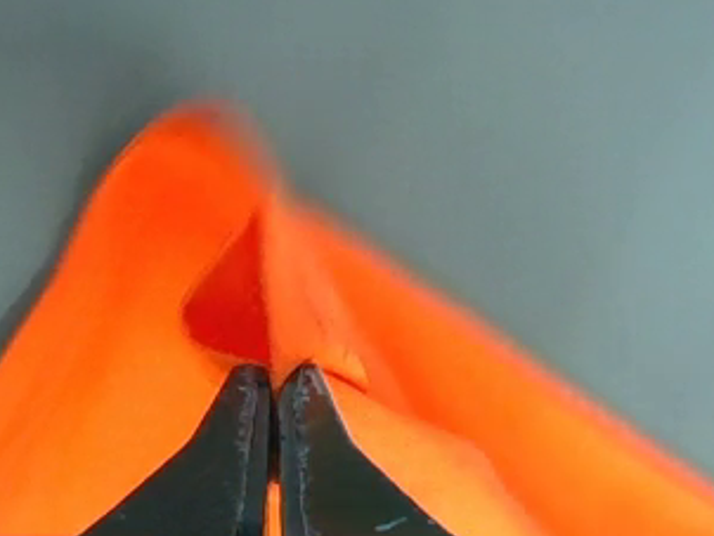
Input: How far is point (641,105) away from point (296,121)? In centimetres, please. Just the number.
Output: 11.2
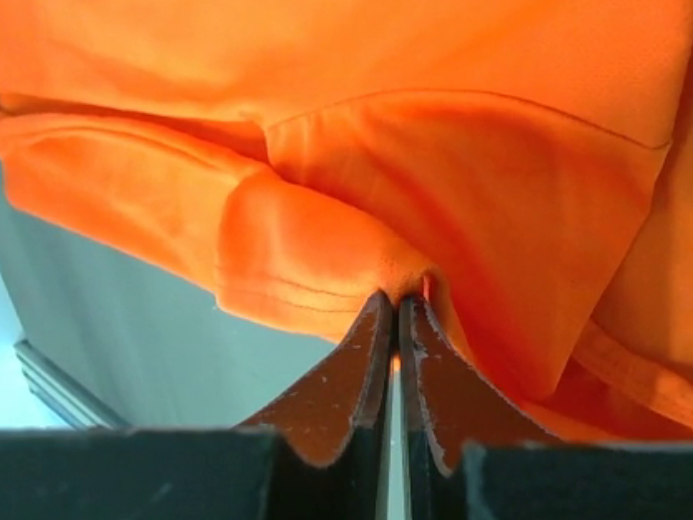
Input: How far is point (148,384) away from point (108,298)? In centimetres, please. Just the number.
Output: 8.3
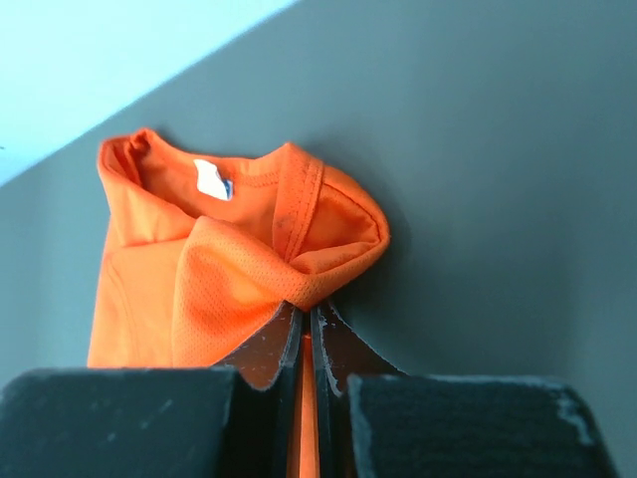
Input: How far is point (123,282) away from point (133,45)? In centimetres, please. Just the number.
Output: 13.5
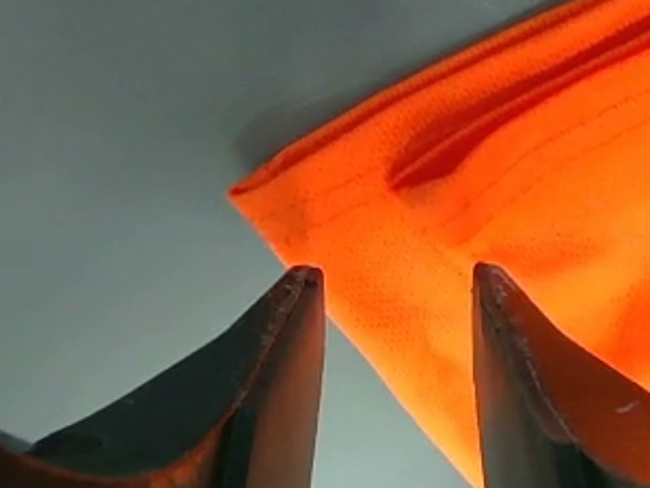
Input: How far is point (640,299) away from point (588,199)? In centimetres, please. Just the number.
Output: 3.0
